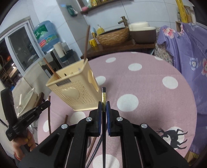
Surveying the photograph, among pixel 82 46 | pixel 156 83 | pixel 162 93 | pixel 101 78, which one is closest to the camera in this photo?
pixel 162 93

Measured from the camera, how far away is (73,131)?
0.194 ft

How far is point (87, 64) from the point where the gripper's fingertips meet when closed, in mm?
118

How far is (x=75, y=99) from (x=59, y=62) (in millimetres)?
733

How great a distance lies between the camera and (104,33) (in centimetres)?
85.6

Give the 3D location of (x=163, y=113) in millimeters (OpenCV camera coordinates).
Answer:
(168, 84, 164)

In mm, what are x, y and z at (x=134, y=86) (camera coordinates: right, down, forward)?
(115, 11, 277)

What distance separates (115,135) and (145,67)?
0.351 meters

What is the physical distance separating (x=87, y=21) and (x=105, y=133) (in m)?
1.302

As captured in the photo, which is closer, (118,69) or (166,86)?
(166,86)

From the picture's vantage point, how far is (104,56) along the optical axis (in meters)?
0.595

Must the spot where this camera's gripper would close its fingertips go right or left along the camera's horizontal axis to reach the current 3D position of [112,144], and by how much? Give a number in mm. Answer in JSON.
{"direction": "right", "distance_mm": 22}

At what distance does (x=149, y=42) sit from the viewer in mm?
501

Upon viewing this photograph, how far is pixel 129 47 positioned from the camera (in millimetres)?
608

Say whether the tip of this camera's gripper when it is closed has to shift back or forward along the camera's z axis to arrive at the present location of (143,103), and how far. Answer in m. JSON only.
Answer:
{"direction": "forward", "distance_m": 0.087}

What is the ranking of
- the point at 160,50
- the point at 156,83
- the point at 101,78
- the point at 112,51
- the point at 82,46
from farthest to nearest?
the point at 82,46, the point at 112,51, the point at 160,50, the point at 101,78, the point at 156,83

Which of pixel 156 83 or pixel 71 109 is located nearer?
pixel 156 83

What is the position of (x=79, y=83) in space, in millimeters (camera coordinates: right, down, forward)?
(-58, -1, 185)

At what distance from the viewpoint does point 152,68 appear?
1.014 feet

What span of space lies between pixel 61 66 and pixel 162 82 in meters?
0.926

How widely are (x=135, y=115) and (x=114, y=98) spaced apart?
99 mm

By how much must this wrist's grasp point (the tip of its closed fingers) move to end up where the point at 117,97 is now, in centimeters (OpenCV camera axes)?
(4.6, 1.1, 14.3)

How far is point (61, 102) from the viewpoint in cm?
36.5

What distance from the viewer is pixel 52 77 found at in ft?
0.749

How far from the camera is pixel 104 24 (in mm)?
883

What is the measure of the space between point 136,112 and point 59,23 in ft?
3.645
